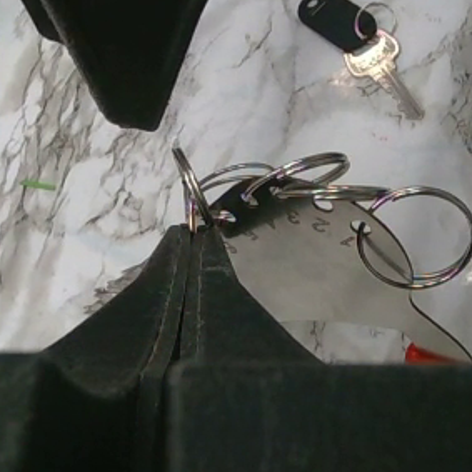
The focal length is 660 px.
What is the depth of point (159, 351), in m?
0.08
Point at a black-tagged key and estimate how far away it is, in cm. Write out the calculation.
Position in the image: (349, 27)
Opposite edges: (325, 39), (349, 1)
Apparent span = sqrt((349 - 325)^2 + (39 - 1)^2) = 45 px
Real span: about 2.2 cm
Distance from the camera = focal length * real span / apparent span = 660 * 2.2 / 45 = 32.3 cm
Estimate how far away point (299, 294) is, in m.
0.15
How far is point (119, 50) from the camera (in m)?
0.13
